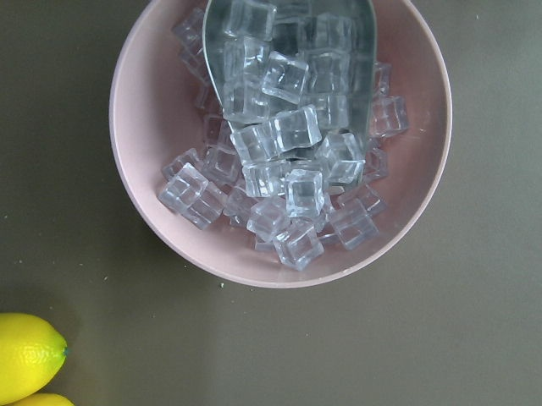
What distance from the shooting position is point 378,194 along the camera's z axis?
0.899 ft

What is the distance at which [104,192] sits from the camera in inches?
13.00

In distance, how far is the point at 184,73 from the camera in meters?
0.284

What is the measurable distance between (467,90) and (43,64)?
0.351 metres

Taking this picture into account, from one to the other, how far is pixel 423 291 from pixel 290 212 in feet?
0.549

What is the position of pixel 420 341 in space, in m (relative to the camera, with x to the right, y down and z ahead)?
(0.129, 0.122, 0.341)

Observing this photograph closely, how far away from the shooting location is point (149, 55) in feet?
0.803

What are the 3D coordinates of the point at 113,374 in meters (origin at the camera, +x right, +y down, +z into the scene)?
(-0.138, 0.151, 0.342)

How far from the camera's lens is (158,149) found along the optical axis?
0.898 ft

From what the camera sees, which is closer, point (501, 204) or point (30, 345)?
point (30, 345)

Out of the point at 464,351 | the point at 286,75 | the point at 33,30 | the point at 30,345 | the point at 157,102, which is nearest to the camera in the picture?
the point at 286,75

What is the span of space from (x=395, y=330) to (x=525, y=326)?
4.51 inches

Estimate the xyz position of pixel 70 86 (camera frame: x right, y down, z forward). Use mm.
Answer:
(-166, -95, 323)

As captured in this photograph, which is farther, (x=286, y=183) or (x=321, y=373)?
(x=321, y=373)

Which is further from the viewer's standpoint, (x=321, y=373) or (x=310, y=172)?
(x=321, y=373)

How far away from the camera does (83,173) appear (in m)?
0.329

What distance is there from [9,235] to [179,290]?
0.151 m

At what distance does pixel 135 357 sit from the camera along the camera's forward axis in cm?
34.1

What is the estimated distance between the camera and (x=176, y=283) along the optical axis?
33.7 cm

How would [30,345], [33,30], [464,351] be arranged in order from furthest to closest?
[464,351], [33,30], [30,345]

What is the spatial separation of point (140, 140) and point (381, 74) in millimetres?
170

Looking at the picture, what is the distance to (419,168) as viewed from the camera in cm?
25.2

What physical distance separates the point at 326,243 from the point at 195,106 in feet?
0.478
